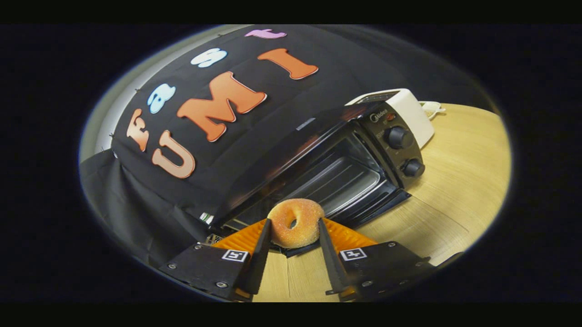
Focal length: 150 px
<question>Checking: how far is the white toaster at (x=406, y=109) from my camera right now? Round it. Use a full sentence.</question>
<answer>The estimated depth of the white toaster at (x=406, y=109) from the camera is 20 centimetres.</answer>
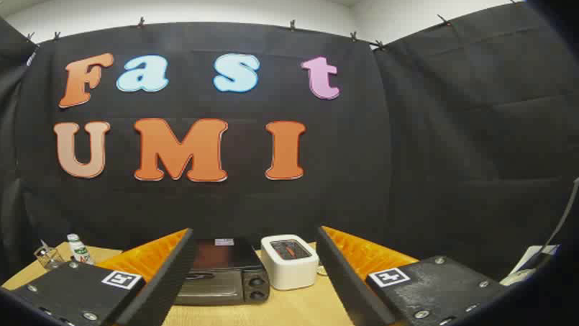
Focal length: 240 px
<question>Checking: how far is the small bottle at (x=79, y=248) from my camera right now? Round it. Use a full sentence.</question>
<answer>The estimated depth of the small bottle at (x=79, y=248) from the camera is 43 centimetres.</answer>
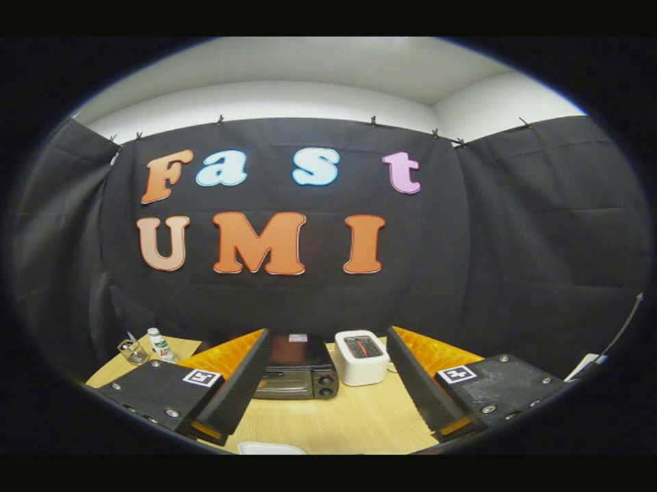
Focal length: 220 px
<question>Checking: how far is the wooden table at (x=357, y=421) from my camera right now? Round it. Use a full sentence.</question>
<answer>The estimated depth of the wooden table at (x=357, y=421) from the camera is 37 centimetres.</answer>
